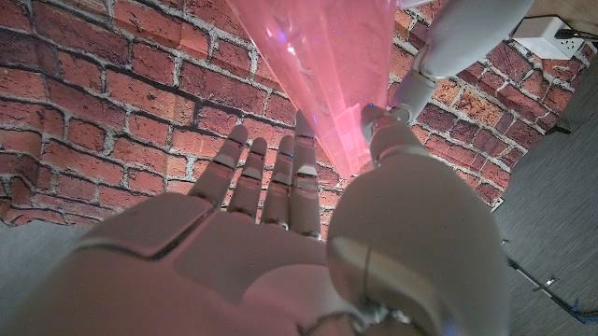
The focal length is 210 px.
camera depth of the spot at x=166, y=105: 18.1 in.
distance between the spot at x=512, y=214 and the spot at x=211, y=79: 77.8 in.
the spot at x=180, y=98 z distance from camera: 18.1 in.
the spot at x=180, y=98 ↔ the spot at x=228, y=35 distance: 6.4 in.
